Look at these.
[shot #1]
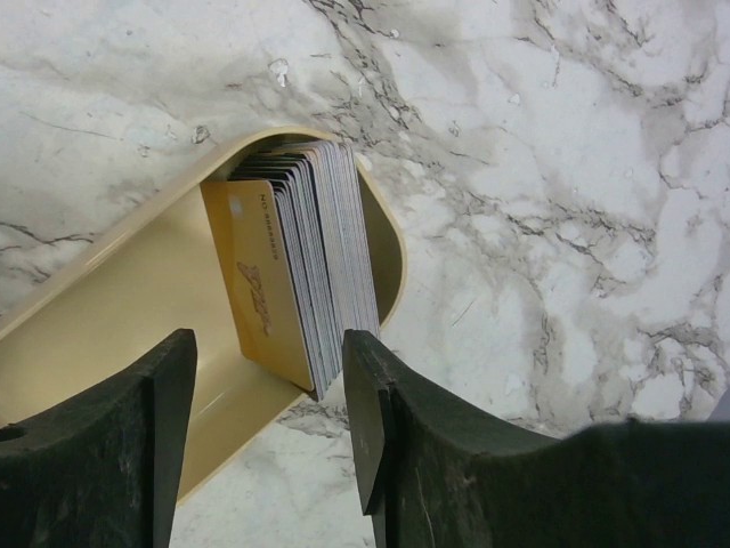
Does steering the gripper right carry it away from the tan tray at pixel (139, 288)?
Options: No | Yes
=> Yes
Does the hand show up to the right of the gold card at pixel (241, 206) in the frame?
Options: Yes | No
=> Yes
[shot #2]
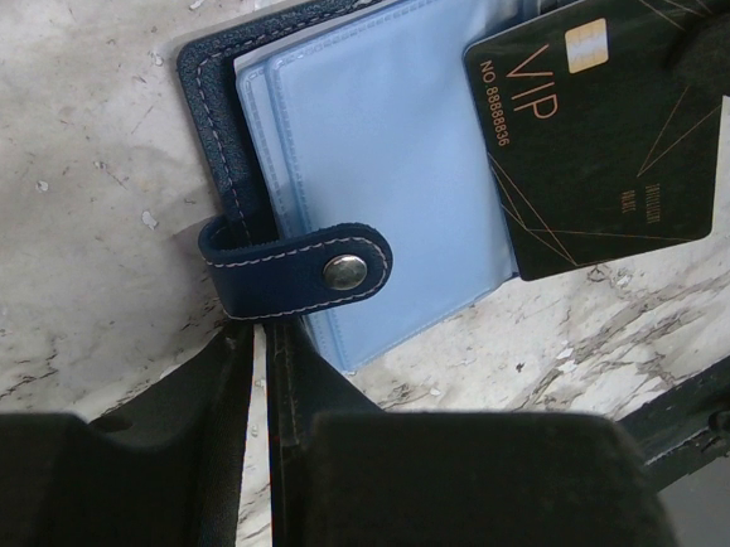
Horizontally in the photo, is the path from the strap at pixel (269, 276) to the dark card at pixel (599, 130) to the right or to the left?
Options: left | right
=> right
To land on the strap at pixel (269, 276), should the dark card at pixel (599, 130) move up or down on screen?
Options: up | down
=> down
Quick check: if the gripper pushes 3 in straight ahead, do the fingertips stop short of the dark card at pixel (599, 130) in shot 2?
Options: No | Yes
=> No
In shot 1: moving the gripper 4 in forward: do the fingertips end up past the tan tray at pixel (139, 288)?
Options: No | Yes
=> Yes
